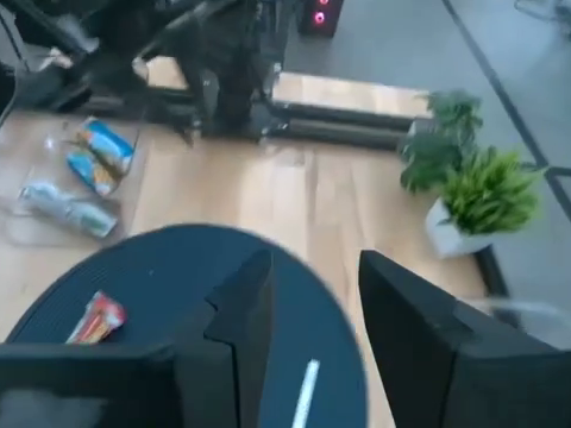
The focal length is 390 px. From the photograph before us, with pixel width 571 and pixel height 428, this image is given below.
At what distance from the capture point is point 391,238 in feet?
1.79

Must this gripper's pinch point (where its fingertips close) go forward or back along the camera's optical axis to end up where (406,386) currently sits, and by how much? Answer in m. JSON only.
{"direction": "back", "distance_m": 0.032}

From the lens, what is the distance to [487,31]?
3.15 meters

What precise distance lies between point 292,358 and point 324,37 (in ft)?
8.81

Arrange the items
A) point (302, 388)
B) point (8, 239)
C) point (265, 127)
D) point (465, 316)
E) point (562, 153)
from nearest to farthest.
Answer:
point (465, 316)
point (302, 388)
point (8, 239)
point (265, 127)
point (562, 153)

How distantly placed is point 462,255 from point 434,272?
5.6 centimetres

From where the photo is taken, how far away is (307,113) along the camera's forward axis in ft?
2.17

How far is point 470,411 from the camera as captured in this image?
5.7 centimetres

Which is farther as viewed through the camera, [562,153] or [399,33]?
[399,33]

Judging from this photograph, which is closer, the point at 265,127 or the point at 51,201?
the point at 51,201

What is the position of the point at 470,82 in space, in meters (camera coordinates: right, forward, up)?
(1.258, 2.613, 0.896)

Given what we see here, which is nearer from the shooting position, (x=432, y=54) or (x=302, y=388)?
(x=302, y=388)

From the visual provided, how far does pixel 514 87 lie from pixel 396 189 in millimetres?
2634

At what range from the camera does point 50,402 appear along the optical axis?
0.03 meters

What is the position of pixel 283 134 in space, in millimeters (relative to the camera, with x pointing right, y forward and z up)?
(-3, 637, 132)

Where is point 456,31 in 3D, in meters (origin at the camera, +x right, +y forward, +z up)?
(1.369, 3.072, 1.467)

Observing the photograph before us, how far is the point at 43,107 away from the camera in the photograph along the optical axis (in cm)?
59.8

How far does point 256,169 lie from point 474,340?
541 millimetres

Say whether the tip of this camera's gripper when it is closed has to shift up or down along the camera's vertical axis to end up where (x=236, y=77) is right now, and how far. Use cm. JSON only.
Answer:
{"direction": "up", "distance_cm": 21.5}

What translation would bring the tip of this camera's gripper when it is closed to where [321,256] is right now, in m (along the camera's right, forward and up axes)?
(0.039, 0.401, -0.038)

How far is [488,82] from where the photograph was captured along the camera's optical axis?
2649mm

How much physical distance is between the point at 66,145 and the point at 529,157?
2.38 meters

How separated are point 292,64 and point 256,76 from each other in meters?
2.02

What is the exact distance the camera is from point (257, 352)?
89 mm

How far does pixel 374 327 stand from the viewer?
0.09 meters

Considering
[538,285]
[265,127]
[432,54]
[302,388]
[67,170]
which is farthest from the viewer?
[432,54]

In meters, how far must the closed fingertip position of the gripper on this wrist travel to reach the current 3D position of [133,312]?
0.38
